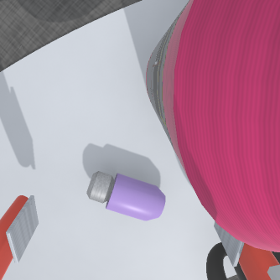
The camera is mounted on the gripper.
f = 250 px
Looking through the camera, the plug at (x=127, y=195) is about 14cm away.
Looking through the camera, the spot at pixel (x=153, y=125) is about 15cm away.
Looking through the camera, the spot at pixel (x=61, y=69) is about 14cm away.
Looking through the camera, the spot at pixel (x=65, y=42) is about 14cm away.
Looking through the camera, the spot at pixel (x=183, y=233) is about 18cm away.
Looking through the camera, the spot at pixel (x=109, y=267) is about 18cm away.
